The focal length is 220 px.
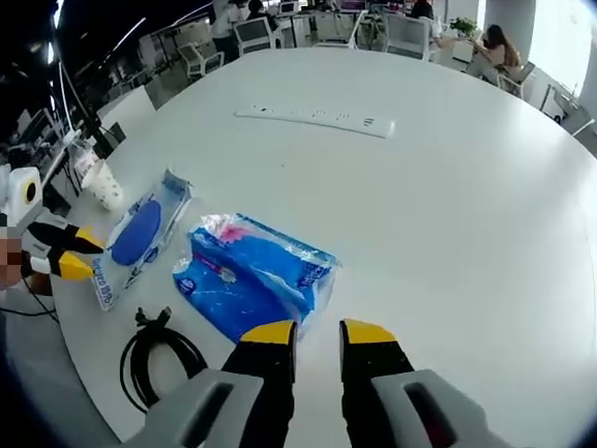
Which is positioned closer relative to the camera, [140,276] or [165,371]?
[165,371]

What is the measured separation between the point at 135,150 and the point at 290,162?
450 mm

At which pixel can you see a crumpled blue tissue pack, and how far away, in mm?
[252,273], 168 mm

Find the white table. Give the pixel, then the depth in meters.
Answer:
[468,209], 0.197 meters

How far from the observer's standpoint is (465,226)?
187mm

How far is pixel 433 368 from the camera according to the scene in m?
0.124

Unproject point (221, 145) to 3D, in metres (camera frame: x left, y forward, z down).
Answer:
(0.128, 0.330, -0.129)

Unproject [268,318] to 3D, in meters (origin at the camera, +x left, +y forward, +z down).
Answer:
(0.024, 0.159, 0.073)

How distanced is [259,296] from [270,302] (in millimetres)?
12

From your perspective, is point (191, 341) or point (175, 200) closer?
point (191, 341)

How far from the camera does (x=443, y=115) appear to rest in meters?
0.305

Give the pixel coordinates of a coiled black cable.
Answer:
(156, 362)

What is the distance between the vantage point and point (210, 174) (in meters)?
0.293

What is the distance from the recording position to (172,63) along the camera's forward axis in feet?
10.160

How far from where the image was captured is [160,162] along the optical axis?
0.347 meters

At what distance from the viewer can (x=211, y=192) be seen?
0.885 ft

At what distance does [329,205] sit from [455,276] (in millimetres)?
149

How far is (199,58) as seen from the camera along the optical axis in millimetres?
2107

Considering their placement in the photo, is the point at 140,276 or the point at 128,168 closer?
the point at 140,276

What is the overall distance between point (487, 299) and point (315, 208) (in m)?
0.205

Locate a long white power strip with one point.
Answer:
(315,119)
